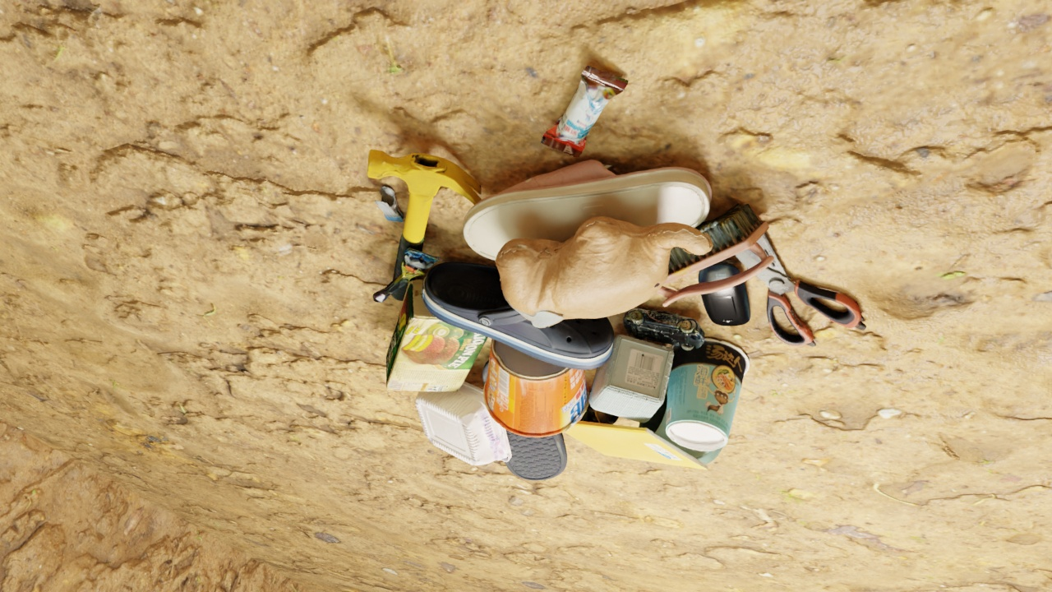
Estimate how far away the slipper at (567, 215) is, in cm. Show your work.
Edge pixels: (462, 231), (711, 192)
Real size parallel to the image plane ≈ 26.9 cm
Size in pixels = sqrt((711 - 462)^2 + (231 - 192)^2) = 252 px
Focal length ≈ 750 px
Depth = focal length * real size / size in pixels = 750 * 26.9 / 252 = 80.1 cm
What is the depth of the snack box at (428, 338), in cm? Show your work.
Edge pixels: (420, 279), (420, 391)
Real size parallel to the image plane ≈ 16.0 cm
Size in pixels = 391 - 279 = 112 px
Depth = focal length * real size / size in pixels = 750 * 16.0 / 112 = 107.1 cm
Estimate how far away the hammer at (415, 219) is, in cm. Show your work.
Edge pixels: (380, 150), (380, 302)
Real size parallel to the image plane ≈ 18.6 cm
Size in pixels = 302 - 150 = 152 px
Depth = focal length * real size / size in pixels = 750 * 18.6 / 152 = 91.8 cm
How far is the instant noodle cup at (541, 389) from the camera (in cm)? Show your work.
Edge pixels: (483, 391), (587, 391)
Real size parallel to the image plane ≈ 14.1 cm
Size in pixels = 587 - 483 = 104 px
Depth = focal length * real size / size in pixels = 750 * 14.1 / 104 = 101.7 cm
